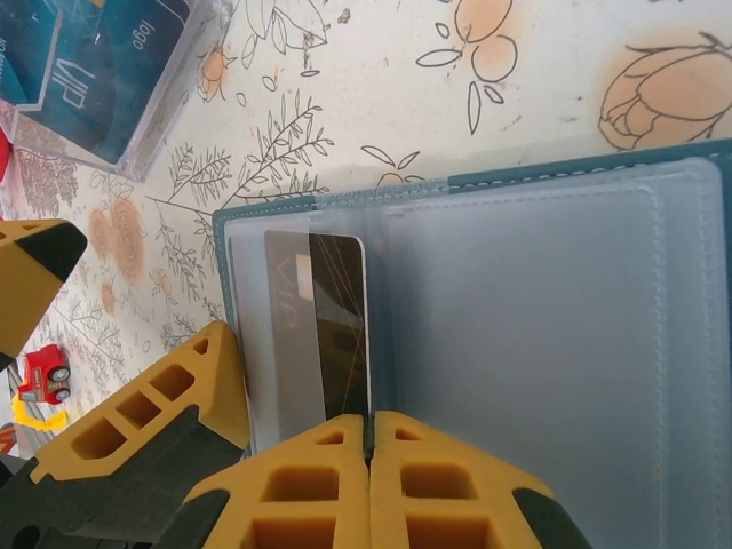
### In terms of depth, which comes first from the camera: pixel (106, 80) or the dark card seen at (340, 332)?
The dark card seen at (340, 332).

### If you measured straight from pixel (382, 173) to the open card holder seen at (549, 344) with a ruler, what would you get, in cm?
5.6 centimeters.

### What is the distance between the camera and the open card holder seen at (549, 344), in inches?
3.3 inches.

